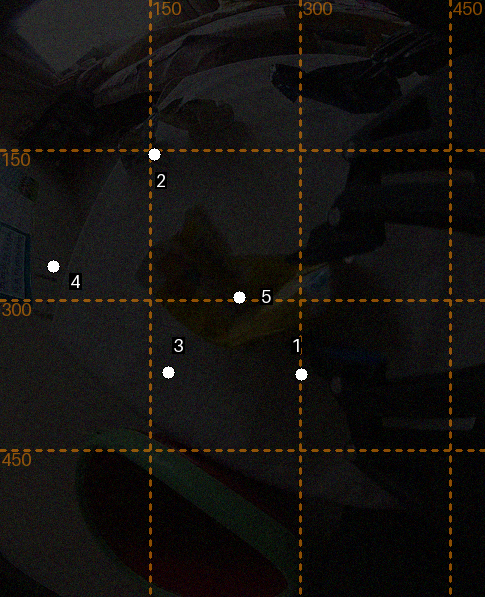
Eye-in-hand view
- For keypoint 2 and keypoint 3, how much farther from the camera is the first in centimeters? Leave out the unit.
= 7.7
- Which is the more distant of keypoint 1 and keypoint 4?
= keypoint 4
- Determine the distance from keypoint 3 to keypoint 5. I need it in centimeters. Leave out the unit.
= 8.8
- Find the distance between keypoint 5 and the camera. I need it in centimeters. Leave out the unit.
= 10.8
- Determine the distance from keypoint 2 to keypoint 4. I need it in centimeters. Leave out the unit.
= 66.2
